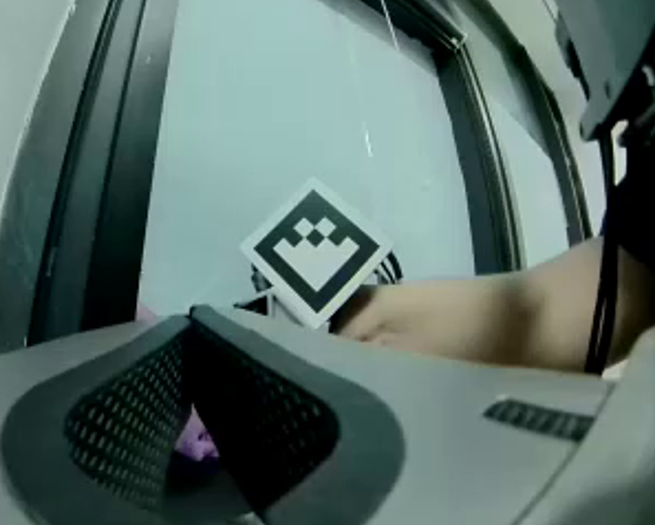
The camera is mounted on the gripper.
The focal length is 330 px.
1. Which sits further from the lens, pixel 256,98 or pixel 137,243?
Pixel 256,98
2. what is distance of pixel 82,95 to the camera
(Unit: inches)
7in
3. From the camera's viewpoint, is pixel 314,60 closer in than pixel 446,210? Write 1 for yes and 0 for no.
1
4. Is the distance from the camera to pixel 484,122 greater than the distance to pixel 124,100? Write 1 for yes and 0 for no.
1
